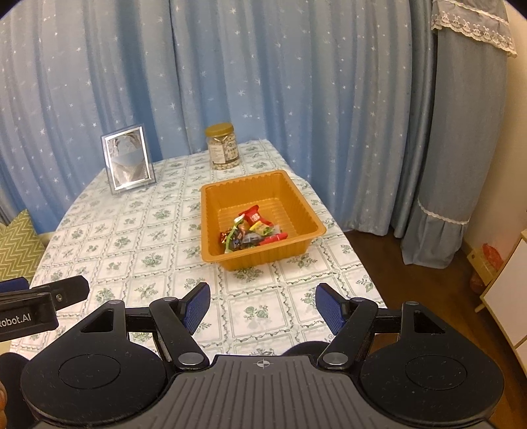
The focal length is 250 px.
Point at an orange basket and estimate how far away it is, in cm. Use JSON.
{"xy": [282, 204], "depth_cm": 60.3}
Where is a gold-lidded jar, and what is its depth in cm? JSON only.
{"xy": [222, 143], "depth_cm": 75.9}
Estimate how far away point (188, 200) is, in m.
0.67
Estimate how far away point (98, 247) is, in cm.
54.5
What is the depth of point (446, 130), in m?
0.85
